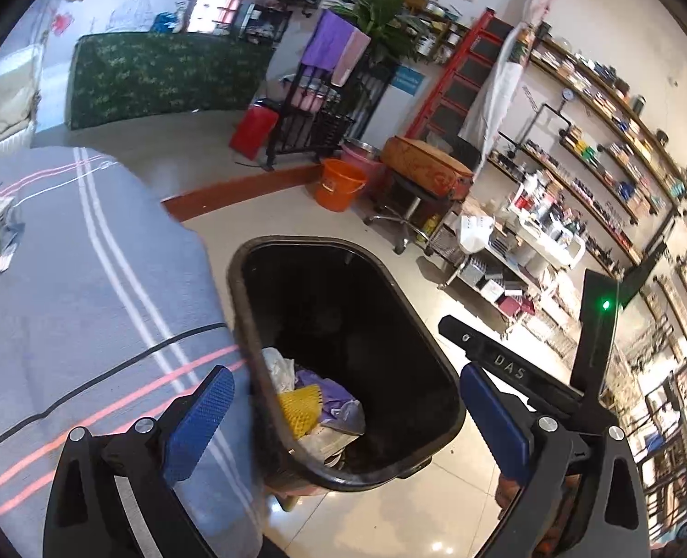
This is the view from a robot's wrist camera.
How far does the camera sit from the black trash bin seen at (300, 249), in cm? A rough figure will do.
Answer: Approximately 36 cm.
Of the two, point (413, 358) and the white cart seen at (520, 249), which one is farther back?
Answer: The white cart seen at (520, 249) lies farther out.
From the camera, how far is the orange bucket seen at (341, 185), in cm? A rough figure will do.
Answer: 160 cm or so.
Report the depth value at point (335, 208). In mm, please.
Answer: Looks like 1712 mm.
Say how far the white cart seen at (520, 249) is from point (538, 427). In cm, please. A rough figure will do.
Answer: That's roughly 168 cm.
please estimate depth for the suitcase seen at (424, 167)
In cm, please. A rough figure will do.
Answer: 139 cm from the camera.
